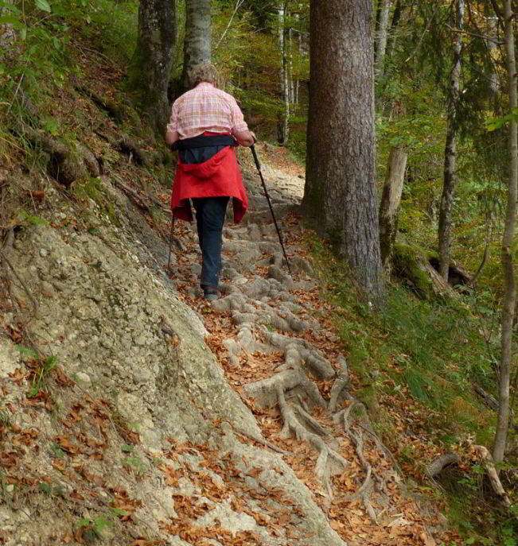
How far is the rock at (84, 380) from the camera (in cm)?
397.1
